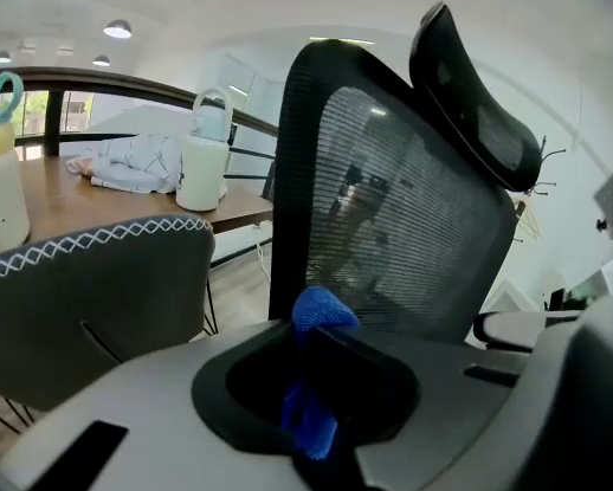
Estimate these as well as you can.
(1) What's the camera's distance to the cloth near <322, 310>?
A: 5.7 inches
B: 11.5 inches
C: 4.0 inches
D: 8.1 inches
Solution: C
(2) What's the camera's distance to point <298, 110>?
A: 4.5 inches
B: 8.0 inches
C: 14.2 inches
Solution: A
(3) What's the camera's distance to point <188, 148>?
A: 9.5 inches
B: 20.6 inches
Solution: A
